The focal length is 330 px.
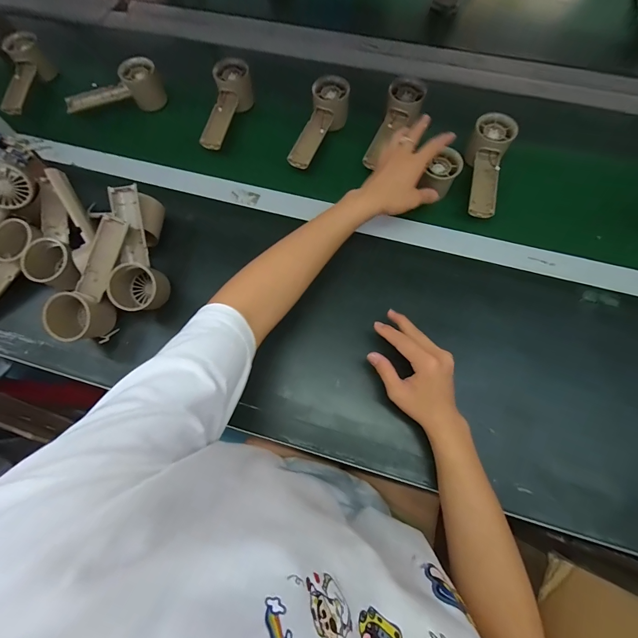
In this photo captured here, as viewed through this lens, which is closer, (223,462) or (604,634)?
(223,462)

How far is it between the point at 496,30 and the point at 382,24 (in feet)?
1.112

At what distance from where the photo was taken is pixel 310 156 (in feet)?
1.657

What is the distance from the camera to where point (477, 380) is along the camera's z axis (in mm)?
463

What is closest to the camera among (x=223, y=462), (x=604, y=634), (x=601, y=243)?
(x=223, y=462)

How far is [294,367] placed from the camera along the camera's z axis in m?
0.426

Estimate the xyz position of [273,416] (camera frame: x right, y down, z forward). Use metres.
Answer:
(-0.057, 0.120, 0.406)

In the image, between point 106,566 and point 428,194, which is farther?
point 428,194

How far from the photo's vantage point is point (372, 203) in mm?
404

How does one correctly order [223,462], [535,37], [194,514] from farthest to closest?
[535,37], [223,462], [194,514]

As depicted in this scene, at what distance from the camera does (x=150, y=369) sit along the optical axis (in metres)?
0.243

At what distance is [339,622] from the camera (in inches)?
7.13

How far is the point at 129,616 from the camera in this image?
135 millimetres

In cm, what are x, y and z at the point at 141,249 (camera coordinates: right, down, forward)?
(-23.1, -9.0, 42.8)

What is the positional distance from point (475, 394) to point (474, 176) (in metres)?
0.314

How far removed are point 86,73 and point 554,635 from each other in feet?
3.743

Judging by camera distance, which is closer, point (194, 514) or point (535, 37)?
point (194, 514)

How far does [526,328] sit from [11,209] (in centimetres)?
70.6

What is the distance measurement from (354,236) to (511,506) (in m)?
0.376

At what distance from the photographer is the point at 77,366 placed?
444 mm

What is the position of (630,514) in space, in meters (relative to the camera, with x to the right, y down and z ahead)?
(0.350, 0.220, 0.372)

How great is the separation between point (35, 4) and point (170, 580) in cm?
106.7

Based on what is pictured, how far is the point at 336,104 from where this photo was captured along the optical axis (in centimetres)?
51.0
